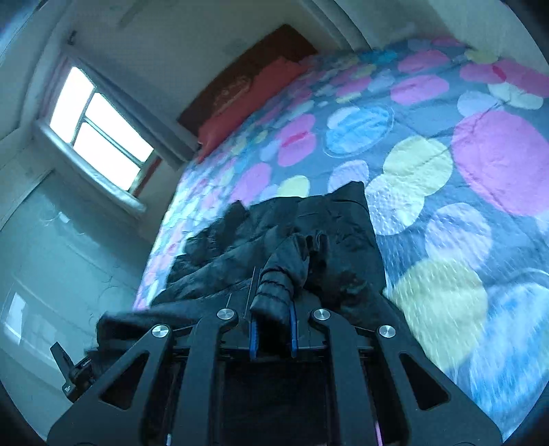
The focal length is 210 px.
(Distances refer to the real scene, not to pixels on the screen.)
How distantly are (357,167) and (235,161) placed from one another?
21.91 inches

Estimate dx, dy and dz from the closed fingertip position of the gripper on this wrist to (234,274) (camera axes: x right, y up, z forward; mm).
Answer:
(-61, -38, 167)

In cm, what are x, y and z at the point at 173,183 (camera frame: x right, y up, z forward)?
(-103.0, 39.5, 194.8)

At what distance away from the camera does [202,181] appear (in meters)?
0.959

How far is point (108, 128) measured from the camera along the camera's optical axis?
1581 mm

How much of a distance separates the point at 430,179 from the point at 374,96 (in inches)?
11.22

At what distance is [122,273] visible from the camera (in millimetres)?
1868

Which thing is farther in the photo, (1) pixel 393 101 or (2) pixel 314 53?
(2) pixel 314 53

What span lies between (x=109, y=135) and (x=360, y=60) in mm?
2393

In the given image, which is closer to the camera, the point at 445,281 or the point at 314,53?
the point at 445,281

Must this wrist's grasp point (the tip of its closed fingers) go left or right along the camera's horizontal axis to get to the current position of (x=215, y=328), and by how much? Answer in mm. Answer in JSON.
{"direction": "left", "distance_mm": 23}

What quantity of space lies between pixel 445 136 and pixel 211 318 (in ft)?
1.056

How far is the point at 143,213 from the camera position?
6.601 ft

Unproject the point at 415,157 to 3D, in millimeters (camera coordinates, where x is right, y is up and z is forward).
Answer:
(184, 86, 227)

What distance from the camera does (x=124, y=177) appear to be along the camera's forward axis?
1.971 metres

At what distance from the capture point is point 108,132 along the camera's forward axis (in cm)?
160.8

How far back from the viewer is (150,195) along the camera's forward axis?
2.004 meters

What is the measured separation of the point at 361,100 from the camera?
15.63 inches

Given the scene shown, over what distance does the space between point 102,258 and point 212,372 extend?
2561 mm

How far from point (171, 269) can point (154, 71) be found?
182.5cm

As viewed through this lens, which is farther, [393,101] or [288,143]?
[288,143]

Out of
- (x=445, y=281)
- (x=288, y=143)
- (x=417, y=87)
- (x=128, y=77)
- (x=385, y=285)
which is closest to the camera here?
(x=445, y=281)

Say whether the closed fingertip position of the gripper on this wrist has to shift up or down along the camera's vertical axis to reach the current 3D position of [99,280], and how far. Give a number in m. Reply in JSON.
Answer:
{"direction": "down", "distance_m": 0.566}

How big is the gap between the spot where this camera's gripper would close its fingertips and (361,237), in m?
0.116

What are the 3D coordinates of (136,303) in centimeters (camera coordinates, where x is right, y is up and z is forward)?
(-59.2, -34.0, 71.0)

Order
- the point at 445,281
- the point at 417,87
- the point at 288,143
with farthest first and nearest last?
the point at 288,143, the point at 417,87, the point at 445,281

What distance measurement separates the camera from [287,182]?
41.9 cm
